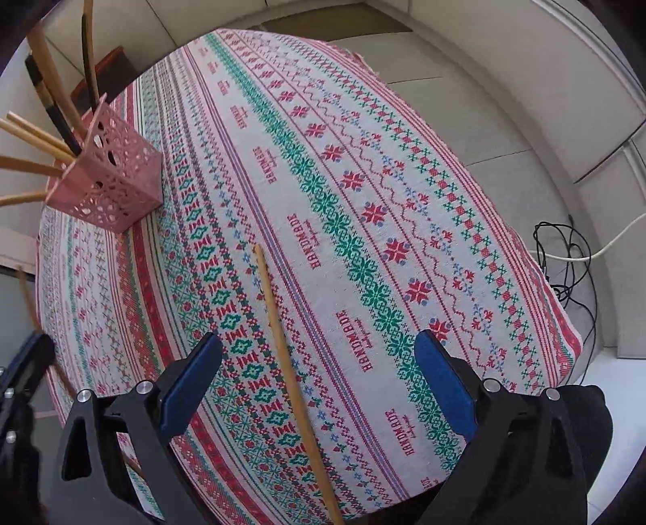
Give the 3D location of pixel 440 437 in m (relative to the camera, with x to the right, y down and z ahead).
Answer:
(0.081, 0.114, 0.123)

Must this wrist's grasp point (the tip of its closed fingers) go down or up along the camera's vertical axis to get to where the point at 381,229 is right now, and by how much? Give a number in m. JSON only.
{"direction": "up", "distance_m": 0.060}

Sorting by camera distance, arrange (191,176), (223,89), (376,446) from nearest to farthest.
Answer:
(376,446) < (191,176) < (223,89)

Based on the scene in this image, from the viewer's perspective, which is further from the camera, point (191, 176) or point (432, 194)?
point (191, 176)

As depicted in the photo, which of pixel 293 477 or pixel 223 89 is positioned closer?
pixel 293 477

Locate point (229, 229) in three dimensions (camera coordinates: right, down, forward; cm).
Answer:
(-6.4, -2.7, 17.0)

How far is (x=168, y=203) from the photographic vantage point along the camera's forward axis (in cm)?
18.7

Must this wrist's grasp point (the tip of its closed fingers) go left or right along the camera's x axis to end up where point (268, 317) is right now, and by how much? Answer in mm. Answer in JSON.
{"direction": "left", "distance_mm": 33}

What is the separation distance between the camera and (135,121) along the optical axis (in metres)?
0.225

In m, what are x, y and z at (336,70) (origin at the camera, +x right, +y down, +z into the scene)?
(0.017, -0.195, 0.191)

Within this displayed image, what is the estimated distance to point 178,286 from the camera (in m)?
0.168

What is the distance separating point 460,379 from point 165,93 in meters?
0.409

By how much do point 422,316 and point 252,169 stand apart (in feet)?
0.525

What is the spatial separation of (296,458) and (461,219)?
0.197m

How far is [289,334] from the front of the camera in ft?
0.492

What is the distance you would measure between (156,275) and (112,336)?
0.088 meters

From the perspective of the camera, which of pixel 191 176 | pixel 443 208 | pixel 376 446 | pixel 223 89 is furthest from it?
pixel 223 89

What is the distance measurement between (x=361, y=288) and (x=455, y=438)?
0.418 feet

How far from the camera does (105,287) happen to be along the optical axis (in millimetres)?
180

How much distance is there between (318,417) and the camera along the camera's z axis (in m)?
0.137

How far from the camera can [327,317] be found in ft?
0.490

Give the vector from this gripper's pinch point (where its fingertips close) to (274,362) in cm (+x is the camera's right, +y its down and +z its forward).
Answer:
(-2.9, 2.4, 1.9)

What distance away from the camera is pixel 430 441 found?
12.3 centimetres

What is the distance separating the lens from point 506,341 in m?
0.127

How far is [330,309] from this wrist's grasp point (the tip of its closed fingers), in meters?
0.024

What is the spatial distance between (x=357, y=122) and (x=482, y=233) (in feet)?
0.417
